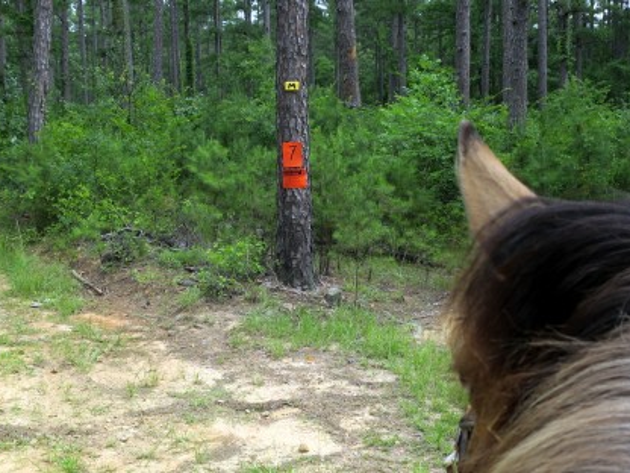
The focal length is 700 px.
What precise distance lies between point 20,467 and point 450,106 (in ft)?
29.0

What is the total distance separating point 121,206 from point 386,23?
1276 inches

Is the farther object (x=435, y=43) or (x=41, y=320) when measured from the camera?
(x=435, y=43)

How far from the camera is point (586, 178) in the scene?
761 cm

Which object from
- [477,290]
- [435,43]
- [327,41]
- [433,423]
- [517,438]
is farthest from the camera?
[327,41]

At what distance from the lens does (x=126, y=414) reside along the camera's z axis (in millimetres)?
4103

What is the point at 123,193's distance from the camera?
8.37m

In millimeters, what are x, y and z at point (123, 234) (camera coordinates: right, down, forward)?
(-2099, -25, 7639)

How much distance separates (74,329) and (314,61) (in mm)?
32606

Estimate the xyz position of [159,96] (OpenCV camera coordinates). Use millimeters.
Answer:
(-2757, -2486, 12401)

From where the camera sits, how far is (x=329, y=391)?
4.40 metres

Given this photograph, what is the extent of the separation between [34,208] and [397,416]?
253 inches

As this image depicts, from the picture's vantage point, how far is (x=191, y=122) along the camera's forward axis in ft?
35.7

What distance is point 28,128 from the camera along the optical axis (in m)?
12.0

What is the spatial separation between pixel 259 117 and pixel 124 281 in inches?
153

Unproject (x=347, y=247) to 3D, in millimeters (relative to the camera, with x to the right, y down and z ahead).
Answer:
(329, 116, 7183)

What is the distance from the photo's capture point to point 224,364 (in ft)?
16.0

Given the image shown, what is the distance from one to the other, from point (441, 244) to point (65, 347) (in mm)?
4267

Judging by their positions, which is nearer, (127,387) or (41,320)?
(127,387)

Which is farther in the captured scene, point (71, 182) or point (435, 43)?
point (435, 43)

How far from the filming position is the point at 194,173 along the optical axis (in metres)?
8.29

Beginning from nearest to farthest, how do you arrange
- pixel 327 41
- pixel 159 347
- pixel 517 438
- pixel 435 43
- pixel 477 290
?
1. pixel 517 438
2. pixel 477 290
3. pixel 159 347
4. pixel 435 43
5. pixel 327 41

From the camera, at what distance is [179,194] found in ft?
28.6
